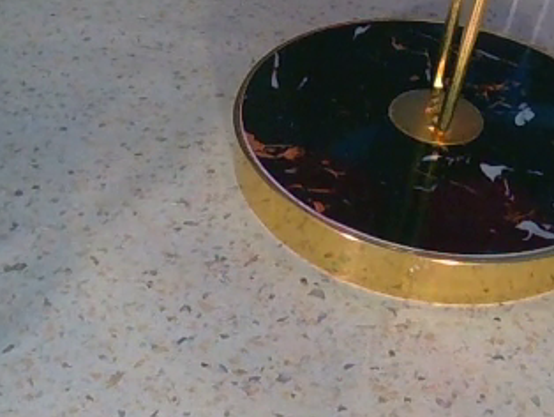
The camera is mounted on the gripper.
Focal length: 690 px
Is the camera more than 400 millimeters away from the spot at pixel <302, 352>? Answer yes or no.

No

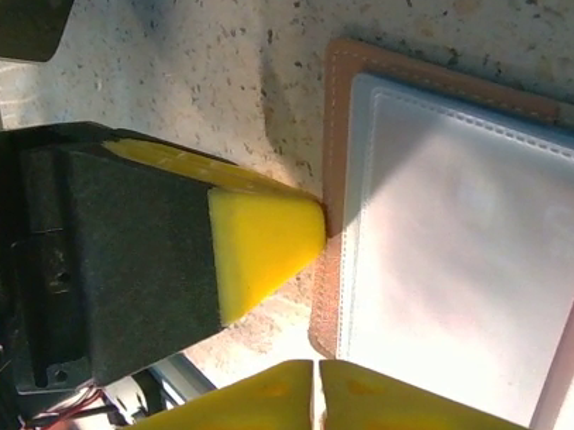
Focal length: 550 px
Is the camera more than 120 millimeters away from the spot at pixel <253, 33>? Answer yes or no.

Yes

